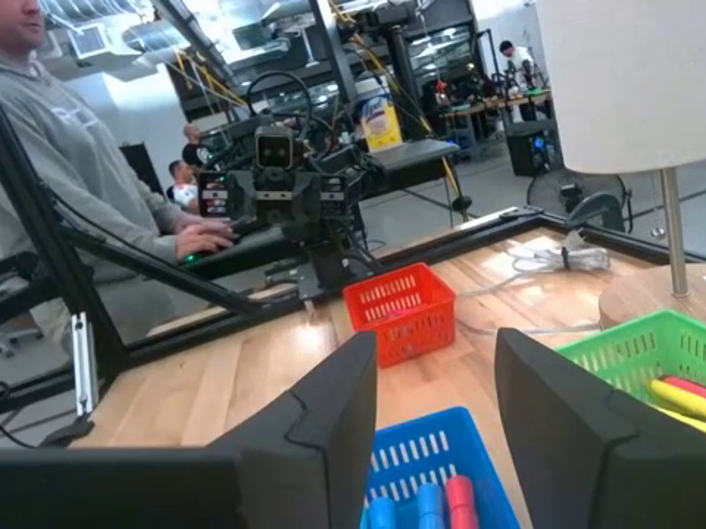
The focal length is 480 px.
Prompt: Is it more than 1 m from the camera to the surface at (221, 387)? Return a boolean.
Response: False

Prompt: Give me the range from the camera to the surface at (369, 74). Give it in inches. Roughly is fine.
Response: 55 in.

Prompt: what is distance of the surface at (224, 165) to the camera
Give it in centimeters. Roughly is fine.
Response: 65 cm.

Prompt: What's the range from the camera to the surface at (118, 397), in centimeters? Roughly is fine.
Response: 68 cm.

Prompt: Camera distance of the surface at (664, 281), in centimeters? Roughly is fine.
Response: 44 cm.

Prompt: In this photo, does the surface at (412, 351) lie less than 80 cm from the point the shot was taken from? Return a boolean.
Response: True

